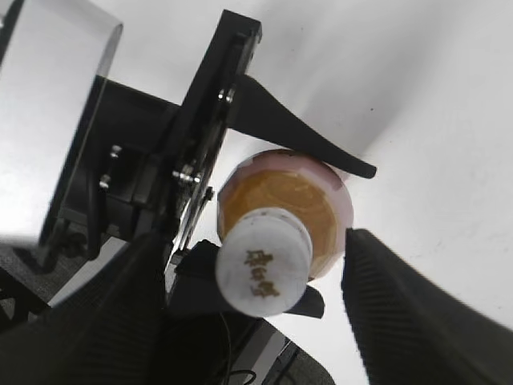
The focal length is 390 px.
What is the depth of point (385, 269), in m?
0.092
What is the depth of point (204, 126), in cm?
16.1
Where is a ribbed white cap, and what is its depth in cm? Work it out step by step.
Location: (264, 257)
Opposite edges: (253, 315), (274, 208)
Size in pixels = sqrt((274 - 253)^2 + (315 - 208)^2) = 109 px
Actual size: about 3.3 cm
Distance from the camera = focal length * actual size / size in pixels = 390 * 3.3 / 109 = 11.8 cm
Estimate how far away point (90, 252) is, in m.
0.161
